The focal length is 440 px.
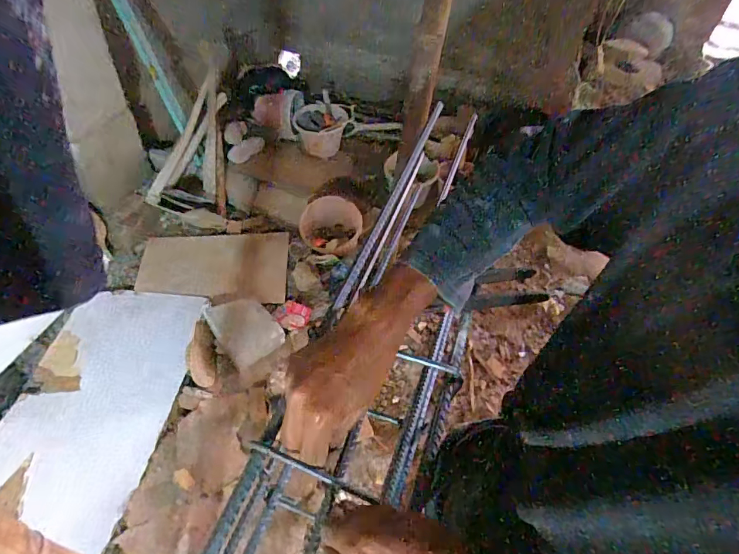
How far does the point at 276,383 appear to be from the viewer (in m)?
1.449

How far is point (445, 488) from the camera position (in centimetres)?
34.7

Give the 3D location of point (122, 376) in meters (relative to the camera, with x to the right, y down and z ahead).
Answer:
(-0.931, 0.376, 1.656)

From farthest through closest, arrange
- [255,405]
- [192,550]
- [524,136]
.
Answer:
[255,405] → [192,550] → [524,136]

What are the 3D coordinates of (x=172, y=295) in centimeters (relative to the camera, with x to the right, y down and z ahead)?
(-80.3, 7.4, 178.8)

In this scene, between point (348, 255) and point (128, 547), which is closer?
point (128, 547)

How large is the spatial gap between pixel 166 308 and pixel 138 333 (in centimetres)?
14.4

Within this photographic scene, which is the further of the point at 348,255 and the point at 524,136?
the point at 348,255

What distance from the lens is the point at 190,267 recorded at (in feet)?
5.695

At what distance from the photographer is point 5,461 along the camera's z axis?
4.379 ft

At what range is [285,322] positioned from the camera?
5.397ft

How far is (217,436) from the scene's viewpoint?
1.403m

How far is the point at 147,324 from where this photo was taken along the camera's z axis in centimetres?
176.6

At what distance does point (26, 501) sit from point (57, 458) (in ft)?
0.443

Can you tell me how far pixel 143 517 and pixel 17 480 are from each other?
46.4 centimetres

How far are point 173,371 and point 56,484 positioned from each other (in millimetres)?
506

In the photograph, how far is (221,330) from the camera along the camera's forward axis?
5.180 feet

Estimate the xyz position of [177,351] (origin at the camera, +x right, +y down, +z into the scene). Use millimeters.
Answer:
(-786, 304, 1792)

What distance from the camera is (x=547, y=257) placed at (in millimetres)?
426

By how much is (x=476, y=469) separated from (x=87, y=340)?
170.0cm

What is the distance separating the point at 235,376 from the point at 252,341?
0.133 m

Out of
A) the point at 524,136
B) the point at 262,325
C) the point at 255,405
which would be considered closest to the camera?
the point at 524,136
